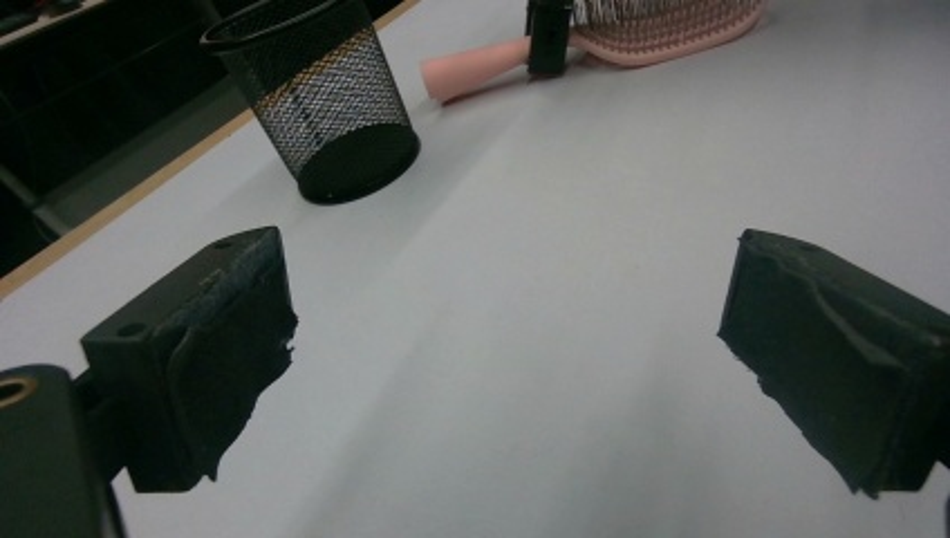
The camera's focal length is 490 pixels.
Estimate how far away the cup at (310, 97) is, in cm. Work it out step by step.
True size: about 8.0 cm
Opposite edges: (263, 129), (383, 49)
Size in the image = sqrt((383 - 263)^2 + (129 - 49)^2) = 144 px
Depth = focal length * true size / size in the image = 490 * 8.0 / 144 = 27.2 cm
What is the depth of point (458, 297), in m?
0.204
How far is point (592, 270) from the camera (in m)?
0.193
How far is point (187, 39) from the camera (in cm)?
162.5
